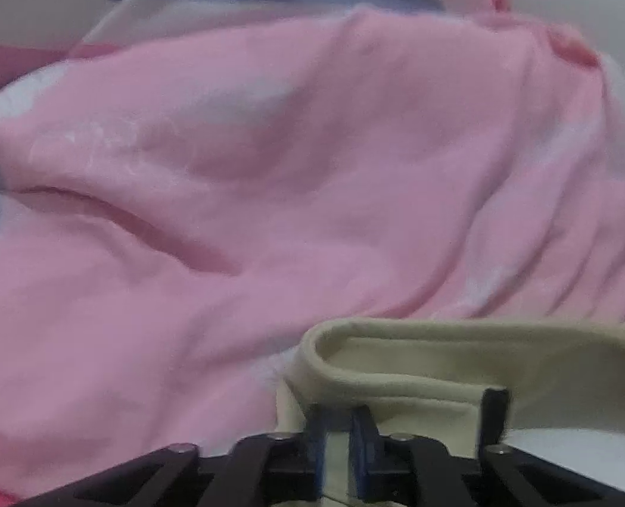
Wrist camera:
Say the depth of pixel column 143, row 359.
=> 0.177m
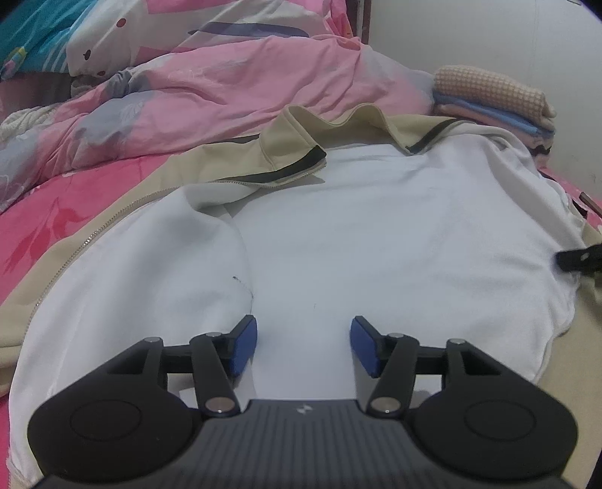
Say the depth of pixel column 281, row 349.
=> 0.149m
